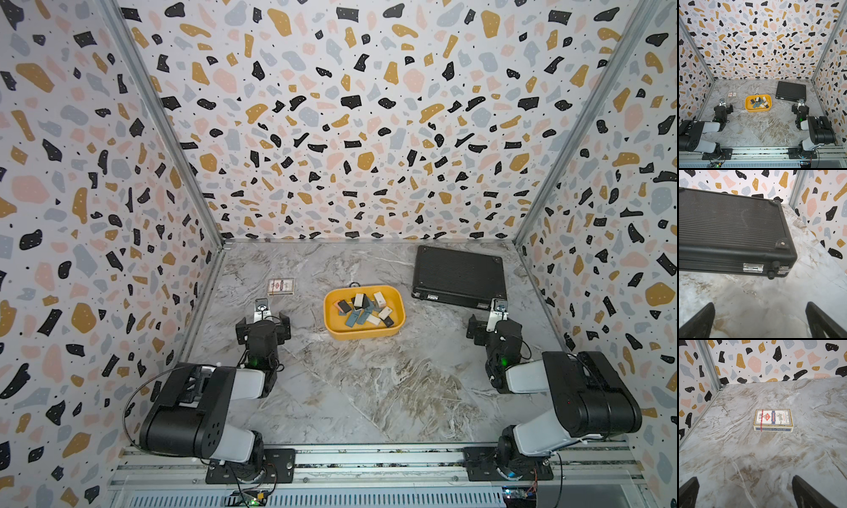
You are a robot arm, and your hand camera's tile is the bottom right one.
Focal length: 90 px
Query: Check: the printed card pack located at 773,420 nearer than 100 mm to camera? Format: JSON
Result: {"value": false}
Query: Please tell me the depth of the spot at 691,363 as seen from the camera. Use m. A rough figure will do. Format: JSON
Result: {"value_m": 0.31}
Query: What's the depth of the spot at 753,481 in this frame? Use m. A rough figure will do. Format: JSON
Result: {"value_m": 0.16}
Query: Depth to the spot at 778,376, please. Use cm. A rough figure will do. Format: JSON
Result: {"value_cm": 43}
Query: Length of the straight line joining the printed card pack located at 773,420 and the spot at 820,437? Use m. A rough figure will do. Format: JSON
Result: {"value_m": 0.10}
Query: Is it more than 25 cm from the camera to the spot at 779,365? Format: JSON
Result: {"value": true}
